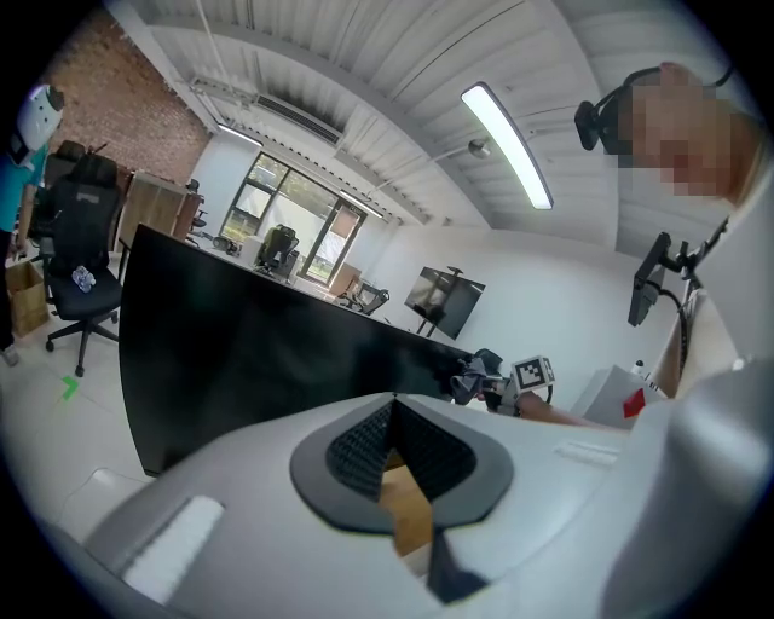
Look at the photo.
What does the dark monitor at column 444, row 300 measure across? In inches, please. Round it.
26 inches
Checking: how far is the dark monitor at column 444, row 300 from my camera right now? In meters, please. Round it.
2.28 meters
